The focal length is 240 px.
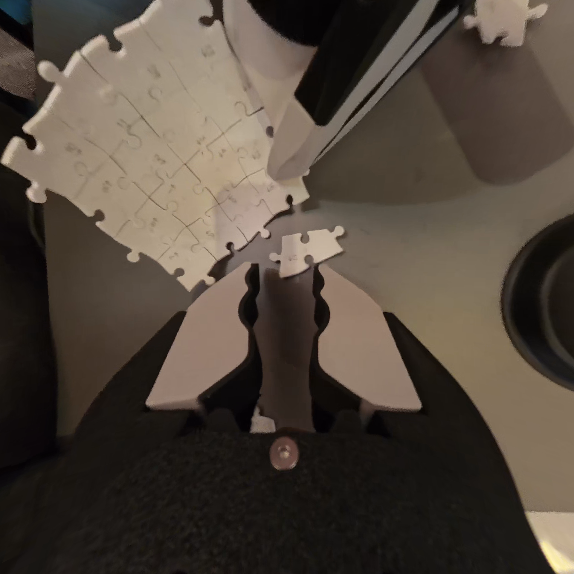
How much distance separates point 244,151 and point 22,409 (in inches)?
9.72

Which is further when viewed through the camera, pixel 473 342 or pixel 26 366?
pixel 26 366

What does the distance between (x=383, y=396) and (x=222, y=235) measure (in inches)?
5.03

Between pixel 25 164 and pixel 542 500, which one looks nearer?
pixel 25 164

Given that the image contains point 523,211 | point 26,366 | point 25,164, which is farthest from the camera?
point 26,366

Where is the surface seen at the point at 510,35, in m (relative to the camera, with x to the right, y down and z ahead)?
(0.106, -0.119, 0.114)

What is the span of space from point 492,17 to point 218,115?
144 mm

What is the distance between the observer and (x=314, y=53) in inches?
3.01

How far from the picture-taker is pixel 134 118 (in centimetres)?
10.4

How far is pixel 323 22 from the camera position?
2.68 inches

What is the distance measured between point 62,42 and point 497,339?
0.358m

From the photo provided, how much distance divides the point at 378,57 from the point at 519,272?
0.118 m

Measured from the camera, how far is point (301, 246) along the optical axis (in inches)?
5.81

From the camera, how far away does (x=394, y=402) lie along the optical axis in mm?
63

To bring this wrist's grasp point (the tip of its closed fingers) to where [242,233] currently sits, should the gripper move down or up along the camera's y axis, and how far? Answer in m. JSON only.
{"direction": "up", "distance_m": 0.024}

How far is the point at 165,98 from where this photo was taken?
0.105 m

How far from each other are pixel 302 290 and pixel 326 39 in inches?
4.27

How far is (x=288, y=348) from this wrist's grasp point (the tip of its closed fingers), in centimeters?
5.0

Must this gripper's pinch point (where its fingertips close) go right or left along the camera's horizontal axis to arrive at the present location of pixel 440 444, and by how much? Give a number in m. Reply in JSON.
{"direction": "right", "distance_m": 0.036}

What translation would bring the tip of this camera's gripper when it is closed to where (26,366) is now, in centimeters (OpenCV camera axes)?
(-19.8, 7.1, 4.0)

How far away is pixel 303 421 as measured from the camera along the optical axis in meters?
0.150

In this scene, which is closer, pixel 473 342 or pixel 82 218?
pixel 473 342

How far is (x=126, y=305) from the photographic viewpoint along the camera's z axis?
0.178 meters

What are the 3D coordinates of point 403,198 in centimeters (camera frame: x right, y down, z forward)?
(6.5, -5.0, 13.4)

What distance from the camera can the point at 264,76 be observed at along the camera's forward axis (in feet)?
0.303

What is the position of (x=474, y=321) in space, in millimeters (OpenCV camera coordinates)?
(100, 18, 128)

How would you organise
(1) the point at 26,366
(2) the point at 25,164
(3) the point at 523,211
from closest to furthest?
(2) the point at 25,164 → (3) the point at 523,211 → (1) the point at 26,366
